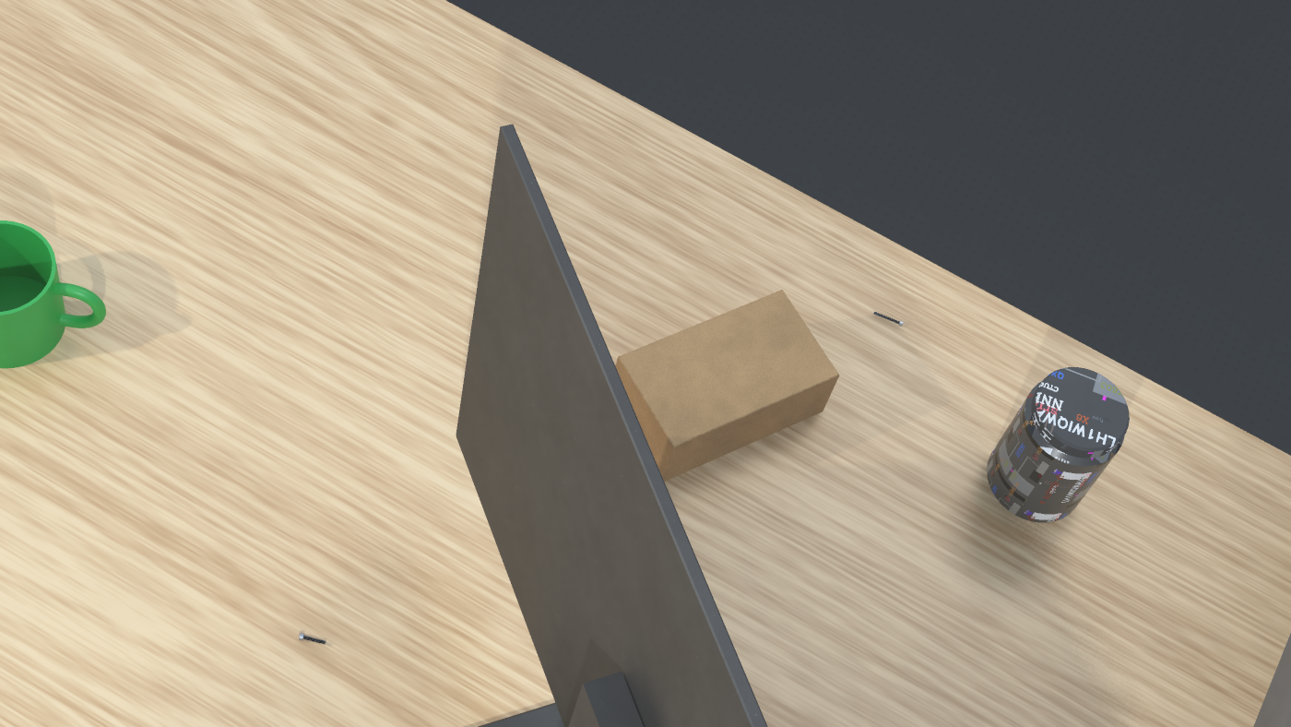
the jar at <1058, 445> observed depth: 150 centimetres
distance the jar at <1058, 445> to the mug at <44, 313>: 78 centimetres
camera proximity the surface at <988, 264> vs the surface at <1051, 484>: The surface at <1051, 484>
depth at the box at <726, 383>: 155 centimetres
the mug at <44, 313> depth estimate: 150 centimetres
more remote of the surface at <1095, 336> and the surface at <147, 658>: The surface at <1095, 336>
